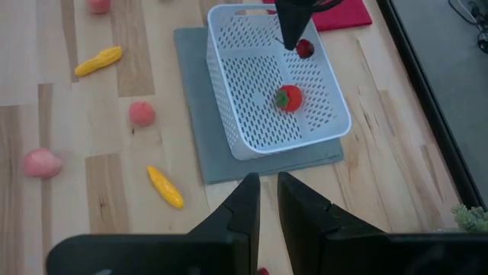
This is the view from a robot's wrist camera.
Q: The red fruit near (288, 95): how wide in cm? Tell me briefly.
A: That'd be about 3.9 cm.
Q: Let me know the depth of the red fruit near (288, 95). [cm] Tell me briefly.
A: 35.5 cm from the camera.
